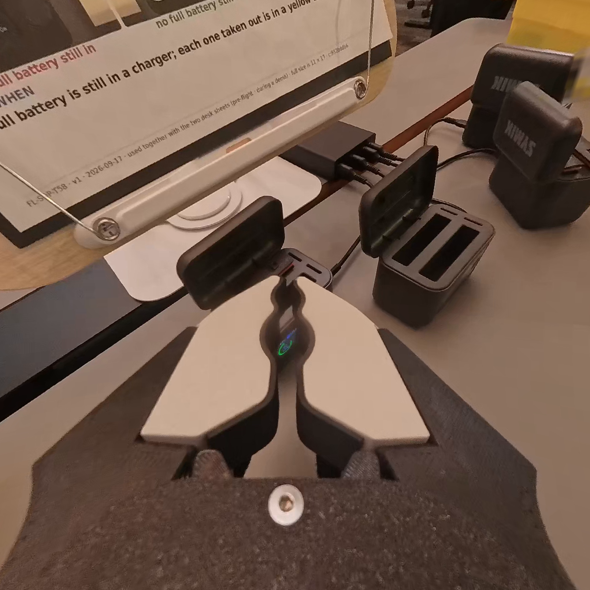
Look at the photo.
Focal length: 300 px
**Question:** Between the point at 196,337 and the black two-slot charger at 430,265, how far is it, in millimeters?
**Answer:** 167 mm.

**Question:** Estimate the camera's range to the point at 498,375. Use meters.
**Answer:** 0.191 m.

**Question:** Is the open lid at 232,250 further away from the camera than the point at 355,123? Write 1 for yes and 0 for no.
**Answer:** 0

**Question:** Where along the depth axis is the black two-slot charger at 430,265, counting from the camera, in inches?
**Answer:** 7.9 in.

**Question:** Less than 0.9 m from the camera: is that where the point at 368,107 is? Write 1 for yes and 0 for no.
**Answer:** 1

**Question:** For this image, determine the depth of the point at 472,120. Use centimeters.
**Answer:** 31.9 cm.

